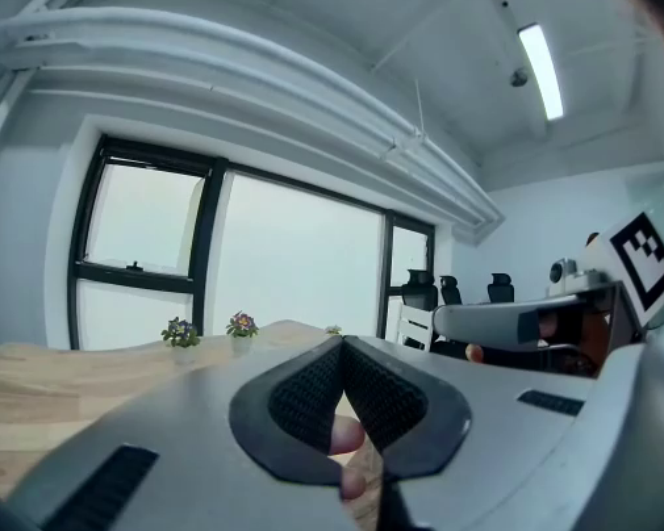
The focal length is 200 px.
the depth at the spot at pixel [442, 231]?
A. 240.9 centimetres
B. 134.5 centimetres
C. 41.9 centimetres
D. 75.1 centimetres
A. 240.9 centimetres
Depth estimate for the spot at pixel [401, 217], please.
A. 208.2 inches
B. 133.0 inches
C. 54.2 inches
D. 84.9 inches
D. 84.9 inches
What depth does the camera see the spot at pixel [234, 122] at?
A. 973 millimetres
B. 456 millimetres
A. 973 millimetres
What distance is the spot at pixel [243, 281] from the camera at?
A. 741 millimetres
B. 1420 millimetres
B. 1420 millimetres
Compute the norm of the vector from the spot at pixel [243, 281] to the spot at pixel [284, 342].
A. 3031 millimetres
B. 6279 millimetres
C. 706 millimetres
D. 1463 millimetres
C. 706 millimetres
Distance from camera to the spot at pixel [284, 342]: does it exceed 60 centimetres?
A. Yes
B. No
A. Yes
